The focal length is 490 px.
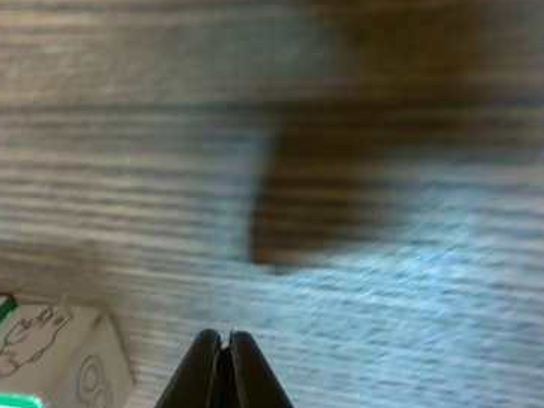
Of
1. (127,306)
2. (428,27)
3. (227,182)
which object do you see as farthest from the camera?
(127,306)

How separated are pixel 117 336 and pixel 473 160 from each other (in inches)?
3.86

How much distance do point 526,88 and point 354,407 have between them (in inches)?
3.27

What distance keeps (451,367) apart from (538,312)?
2.2cm

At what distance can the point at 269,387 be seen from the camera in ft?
0.233

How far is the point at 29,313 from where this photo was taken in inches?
5.06

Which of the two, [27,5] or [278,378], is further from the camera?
[278,378]

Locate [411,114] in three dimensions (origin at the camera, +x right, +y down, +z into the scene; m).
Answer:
(0.024, -0.016, 0.088)

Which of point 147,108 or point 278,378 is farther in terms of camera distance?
point 278,378

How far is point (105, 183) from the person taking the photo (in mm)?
108

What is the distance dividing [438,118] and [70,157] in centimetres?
7.7

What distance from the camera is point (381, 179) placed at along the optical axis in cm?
9.5

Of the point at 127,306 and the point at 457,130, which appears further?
the point at 127,306

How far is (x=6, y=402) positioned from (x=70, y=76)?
0.073 meters

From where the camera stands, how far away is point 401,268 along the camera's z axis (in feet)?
0.339

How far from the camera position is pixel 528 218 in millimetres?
93

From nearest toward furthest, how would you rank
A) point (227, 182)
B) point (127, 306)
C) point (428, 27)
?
point (428, 27) → point (227, 182) → point (127, 306)

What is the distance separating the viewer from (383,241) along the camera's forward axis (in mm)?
101

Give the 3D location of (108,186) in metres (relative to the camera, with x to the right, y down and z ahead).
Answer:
(-0.037, -0.004, 0.108)

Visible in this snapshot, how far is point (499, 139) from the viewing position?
0.087 meters

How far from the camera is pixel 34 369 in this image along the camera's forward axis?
0.356 ft

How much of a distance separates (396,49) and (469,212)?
0.110 ft

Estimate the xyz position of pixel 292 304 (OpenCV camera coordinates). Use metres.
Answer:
(0.004, 0.023, 0.114)
